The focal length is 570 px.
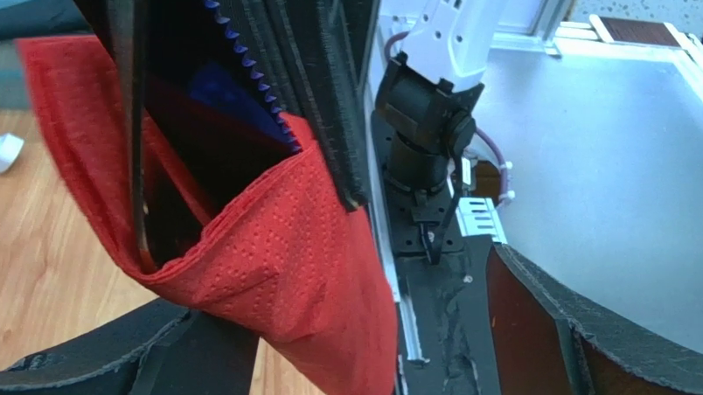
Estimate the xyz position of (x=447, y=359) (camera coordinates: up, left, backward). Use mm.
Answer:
(-135, -80, -471)

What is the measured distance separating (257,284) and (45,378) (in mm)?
39

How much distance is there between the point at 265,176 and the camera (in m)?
0.097

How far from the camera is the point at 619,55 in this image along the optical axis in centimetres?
83.0

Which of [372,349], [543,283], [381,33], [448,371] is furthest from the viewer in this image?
[381,33]

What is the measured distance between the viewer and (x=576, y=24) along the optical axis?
870 mm

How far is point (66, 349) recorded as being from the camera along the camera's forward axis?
0.083m

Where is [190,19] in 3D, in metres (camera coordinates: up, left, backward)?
(0.023, 0.021, -0.075)

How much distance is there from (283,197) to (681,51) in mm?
960

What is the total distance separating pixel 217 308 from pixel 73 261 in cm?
44.6

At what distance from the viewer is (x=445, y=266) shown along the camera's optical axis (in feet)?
1.745

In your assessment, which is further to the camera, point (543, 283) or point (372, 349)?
point (372, 349)

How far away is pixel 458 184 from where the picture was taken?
57.6 centimetres

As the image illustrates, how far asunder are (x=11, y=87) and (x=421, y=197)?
42.0 centimetres

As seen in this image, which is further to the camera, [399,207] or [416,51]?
[399,207]

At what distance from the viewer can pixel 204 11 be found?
0.075 meters

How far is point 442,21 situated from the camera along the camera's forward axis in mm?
447

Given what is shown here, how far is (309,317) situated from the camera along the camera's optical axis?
11.7 cm

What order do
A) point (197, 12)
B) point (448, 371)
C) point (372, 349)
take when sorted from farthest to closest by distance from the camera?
point (448, 371) → point (372, 349) → point (197, 12)

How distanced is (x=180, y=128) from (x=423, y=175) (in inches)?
19.00

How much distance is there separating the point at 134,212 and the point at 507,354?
8.6 centimetres

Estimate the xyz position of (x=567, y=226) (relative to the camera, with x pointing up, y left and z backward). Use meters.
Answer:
(-0.031, -0.228, -0.588)

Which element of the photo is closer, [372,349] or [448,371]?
[372,349]
